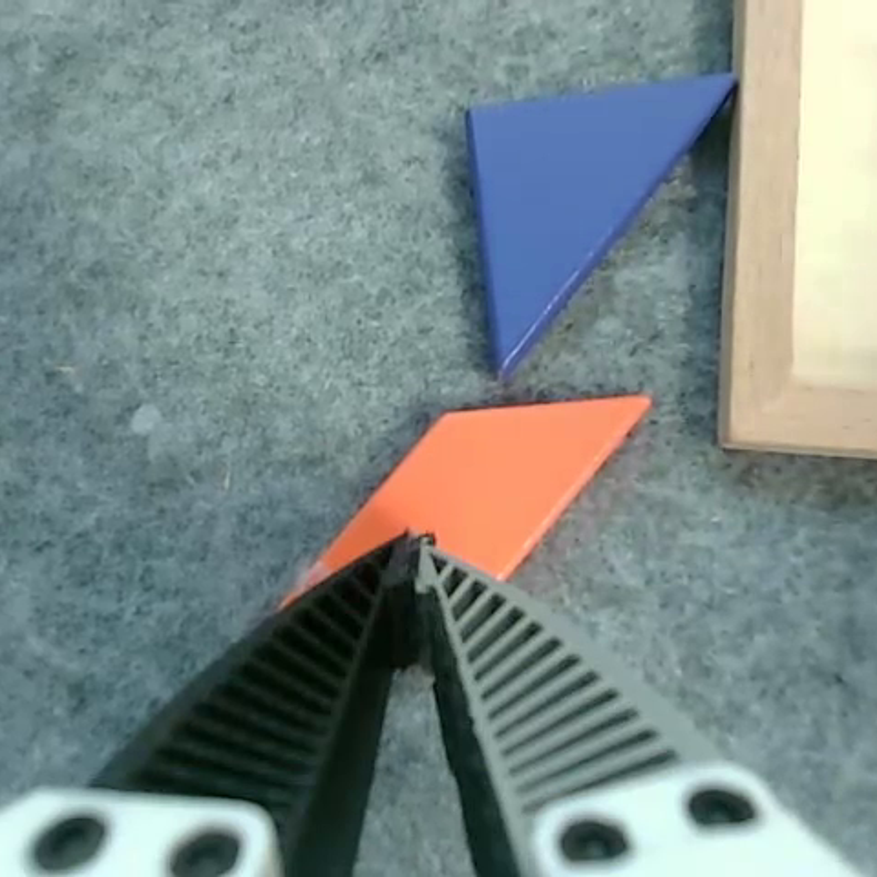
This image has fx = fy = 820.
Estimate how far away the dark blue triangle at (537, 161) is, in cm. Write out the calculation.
Physical span ≈ 3.4 cm
Endpoints: (472, 108), (624, 231)
Span in the image = sqrt((624 - 472)^2 + (231 - 108)^2) = 196 px
Distance from the camera = focal length * physical span / span in the image = 820 * 3.4 / 196 = 14.2 cm
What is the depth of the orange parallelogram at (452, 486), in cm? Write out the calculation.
Physical span ≈ 2.5 cm
Endpoints: (411, 451), (529, 552)
Span in the image = sqrt((529 - 411)^2 + (552 - 451)^2) = 155 px
Distance from the camera = focal length * physical span / span in the image = 820 * 2.5 / 155 = 13.2 cm
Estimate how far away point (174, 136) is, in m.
0.16
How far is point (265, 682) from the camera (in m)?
0.10
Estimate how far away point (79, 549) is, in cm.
14.6
